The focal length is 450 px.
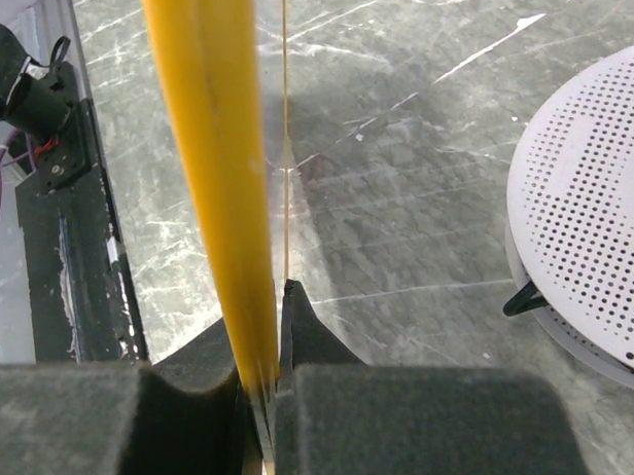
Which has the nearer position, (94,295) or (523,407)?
(523,407)

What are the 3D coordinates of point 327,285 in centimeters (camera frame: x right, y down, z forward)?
(0.8, 3.8, 35.5)

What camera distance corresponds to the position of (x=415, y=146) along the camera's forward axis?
1.209ft

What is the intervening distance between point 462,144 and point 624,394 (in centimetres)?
19.8

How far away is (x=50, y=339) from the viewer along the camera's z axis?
0.432m

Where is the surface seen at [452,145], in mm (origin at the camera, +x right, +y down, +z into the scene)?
(106, -73, 358)

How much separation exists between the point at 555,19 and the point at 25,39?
2.345 feet

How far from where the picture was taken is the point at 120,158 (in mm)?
494

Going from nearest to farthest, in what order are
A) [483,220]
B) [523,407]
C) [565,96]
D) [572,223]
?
[523,407] → [572,223] → [565,96] → [483,220]

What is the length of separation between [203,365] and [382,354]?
0.259 meters

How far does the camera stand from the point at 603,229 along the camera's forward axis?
0.240 metres

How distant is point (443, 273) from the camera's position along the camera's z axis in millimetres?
327

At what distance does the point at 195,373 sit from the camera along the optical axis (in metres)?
0.072

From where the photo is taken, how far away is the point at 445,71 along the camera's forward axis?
38.3 centimetres

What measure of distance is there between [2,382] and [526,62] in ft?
1.334

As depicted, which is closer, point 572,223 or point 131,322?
point 572,223

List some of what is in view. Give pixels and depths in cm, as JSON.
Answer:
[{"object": "perforated grey disc", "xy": [612, 226], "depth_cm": 23.9}]

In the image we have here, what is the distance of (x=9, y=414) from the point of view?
0.105 feet
